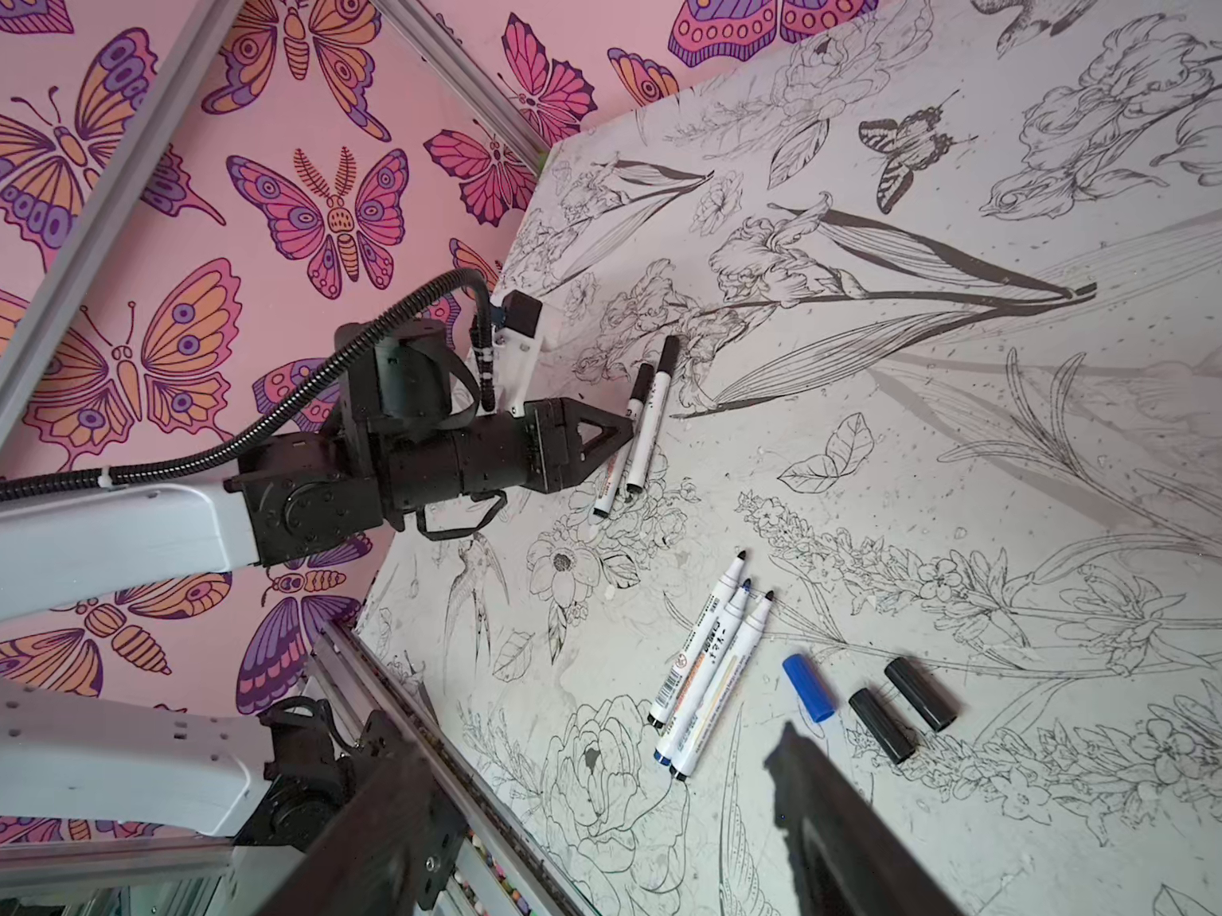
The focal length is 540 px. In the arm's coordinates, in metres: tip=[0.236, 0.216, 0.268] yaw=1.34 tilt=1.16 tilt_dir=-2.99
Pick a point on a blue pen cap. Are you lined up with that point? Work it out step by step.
Blue pen cap: at (814, 694)
Going straight down, the gripper lands at: (939, 795)
Offset right in the picture ≈ -0.047 m
Offset up in the picture ≈ 0.047 m
Picture right, in the arm's axes = (cos(yaw), sin(yaw)) = (cos(1.34), sin(1.34)) = (0.229, 0.973)
Picture up, in the arm's axes = (-sin(yaw), cos(yaw)) = (-0.973, 0.229)
Move = offset right * picture right + offset up * picture up = -0.047 * (0.229, 0.973) + 0.047 * (-0.973, 0.229) = (-0.056, -0.035) m
New position = tip + move = (0.236, 0.216) + (-0.056, -0.035) = (0.180, 0.181) m
Length of the move = sqrt((-0.056)^2 + (-0.035)^2) = 0.066 m
Lined up (within 0.02 m)? 0.066 >= 0.02, so no
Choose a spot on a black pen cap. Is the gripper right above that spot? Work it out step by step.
Black pen cap: at (909, 678)
Going straight down, the gripper lands at: (939, 795)
Offset right in the picture ≈ 0.003 m
Offset up in the picture ≈ 0.049 m
Picture right, in the arm's axes = (cos(yaw), sin(yaw)) = (cos(1.34), sin(1.34)) = (0.229, 0.973)
Picture up, in the arm's axes = (-sin(yaw), cos(yaw)) = (-0.973, 0.229)
Move = offset right * picture right + offset up * picture up = 0.003 * (0.229, 0.973) + 0.049 * (-0.973, 0.229) = (-0.047, 0.014) m
New position = tip + move = (0.236, 0.216) + (-0.047, 0.014) = (0.189, 0.230) m
Length of the move = sqrt((-0.047)^2 + 0.014^2) = 0.049 m
Lined up (within 0.02 m)? 0.049 >= 0.02, so no
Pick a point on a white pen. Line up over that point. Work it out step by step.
White pen: at (665, 704)
Going straight down, the gripper lands at: (939, 795)
Offset right in the picture ≈ -0.146 m
Offset up in the picture ≈ 0.052 m
Picture right, in the arm's axes = (cos(yaw), sin(yaw)) = (cos(1.34), sin(1.34)) = (0.229, 0.973)
Picture up, in the arm's axes = (-sin(yaw), cos(yaw)) = (-0.973, 0.229)
Move = offset right * picture right + offset up * picture up = -0.146 * (0.229, 0.973) + 0.052 * (-0.973, 0.229) = (-0.084, -0.130) m
New position = tip + move = (0.236, 0.216) + (-0.084, -0.130) = (0.152, 0.086) m
Length of the move = sqrt((-0.084)^2 + (-0.130)^2) = 0.155 m
Lined up before the move (within 0.02 m)? 0.155 >= 0.02, so no
